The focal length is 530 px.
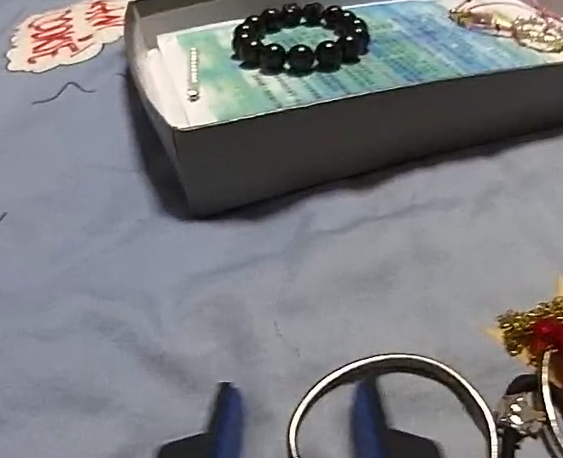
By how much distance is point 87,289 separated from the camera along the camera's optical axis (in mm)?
149

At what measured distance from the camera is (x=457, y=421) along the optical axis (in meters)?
0.11

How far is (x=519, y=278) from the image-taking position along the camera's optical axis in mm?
145

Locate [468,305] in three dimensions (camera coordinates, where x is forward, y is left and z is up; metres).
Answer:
(0.139, -0.052, -0.021)

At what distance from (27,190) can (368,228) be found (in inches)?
5.43

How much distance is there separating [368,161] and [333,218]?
0.104ft

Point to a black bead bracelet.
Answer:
[301, 39]

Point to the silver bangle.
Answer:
[397, 362]

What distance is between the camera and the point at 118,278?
153 millimetres

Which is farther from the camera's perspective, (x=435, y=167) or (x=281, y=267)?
(x=435, y=167)

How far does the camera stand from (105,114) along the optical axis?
24.3cm

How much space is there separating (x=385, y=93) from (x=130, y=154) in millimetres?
108

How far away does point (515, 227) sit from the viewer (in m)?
0.16

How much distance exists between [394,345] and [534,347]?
0.128 ft

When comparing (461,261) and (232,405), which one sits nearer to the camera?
(232,405)

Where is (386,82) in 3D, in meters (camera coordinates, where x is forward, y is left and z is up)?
(0.256, -0.053, 0.075)

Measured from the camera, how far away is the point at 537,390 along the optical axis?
0.388 feet

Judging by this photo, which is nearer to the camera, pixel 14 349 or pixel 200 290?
pixel 14 349

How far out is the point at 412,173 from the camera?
19.1 cm
